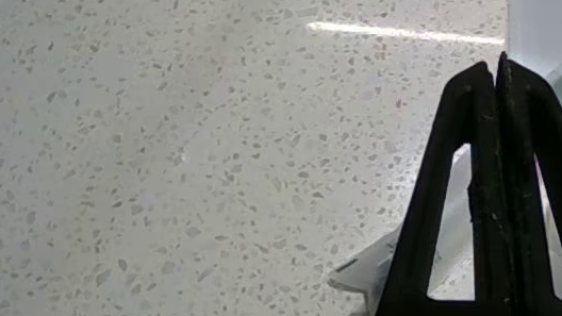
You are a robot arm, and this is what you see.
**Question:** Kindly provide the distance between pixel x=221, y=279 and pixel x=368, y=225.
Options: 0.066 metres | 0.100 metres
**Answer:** 0.066 metres

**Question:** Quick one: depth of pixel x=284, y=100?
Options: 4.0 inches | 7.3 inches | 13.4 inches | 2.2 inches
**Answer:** 13.4 inches

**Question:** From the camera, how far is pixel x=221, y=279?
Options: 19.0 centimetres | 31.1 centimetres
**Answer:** 31.1 centimetres

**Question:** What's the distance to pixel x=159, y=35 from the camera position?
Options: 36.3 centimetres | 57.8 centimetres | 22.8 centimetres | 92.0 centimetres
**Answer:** 36.3 centimetres

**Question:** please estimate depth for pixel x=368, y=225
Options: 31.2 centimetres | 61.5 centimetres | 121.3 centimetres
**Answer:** 31.2 centimetres

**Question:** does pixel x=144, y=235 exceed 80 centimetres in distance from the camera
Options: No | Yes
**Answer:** No

